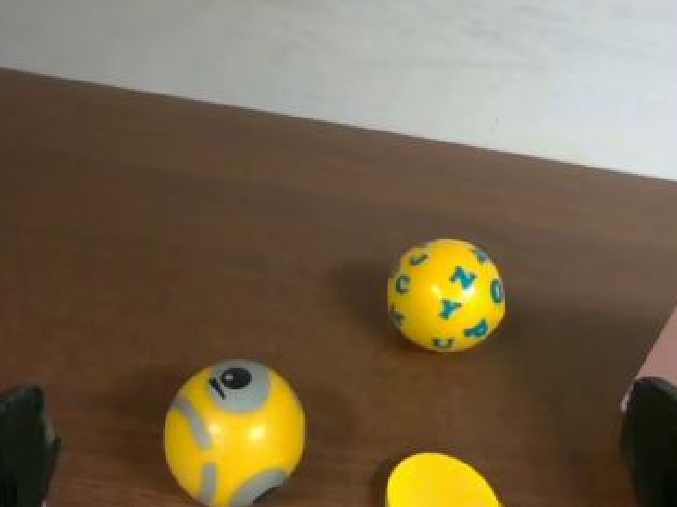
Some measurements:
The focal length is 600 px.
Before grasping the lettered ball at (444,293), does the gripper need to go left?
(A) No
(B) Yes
(A)
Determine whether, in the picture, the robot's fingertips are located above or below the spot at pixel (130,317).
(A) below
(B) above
(A)
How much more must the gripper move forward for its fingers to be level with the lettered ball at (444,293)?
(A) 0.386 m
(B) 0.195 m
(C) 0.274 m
(B)
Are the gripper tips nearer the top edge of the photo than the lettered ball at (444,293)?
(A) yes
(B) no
(B)
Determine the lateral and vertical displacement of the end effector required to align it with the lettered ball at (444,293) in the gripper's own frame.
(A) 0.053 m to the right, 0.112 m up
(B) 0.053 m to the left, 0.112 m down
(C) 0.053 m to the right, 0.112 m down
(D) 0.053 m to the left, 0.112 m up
(C)
